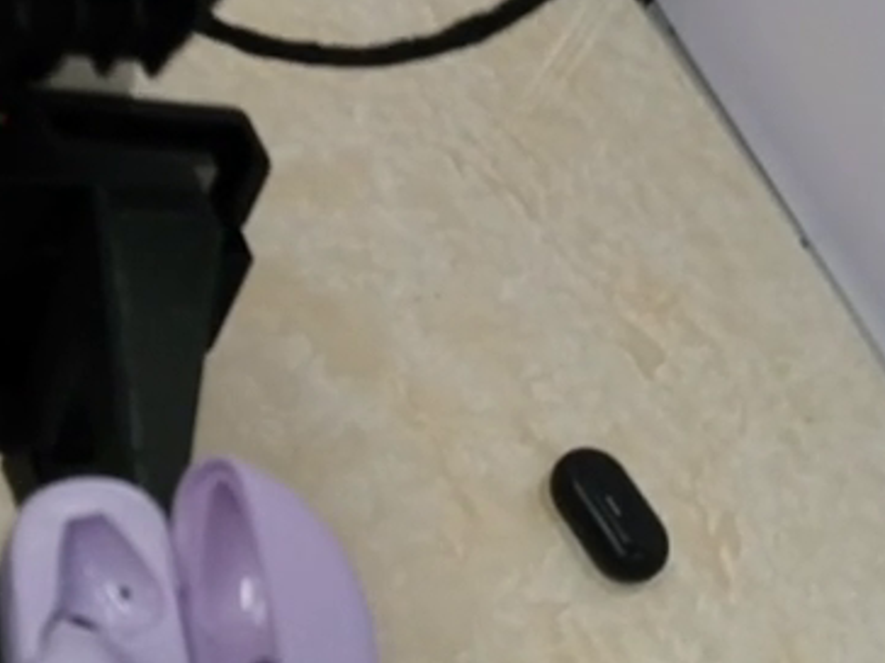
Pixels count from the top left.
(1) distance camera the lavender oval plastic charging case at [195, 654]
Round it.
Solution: ~14 centimetres
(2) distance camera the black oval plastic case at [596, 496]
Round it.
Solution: ~53 centimetres
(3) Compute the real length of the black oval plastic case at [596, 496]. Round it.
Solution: ~6 centimetres
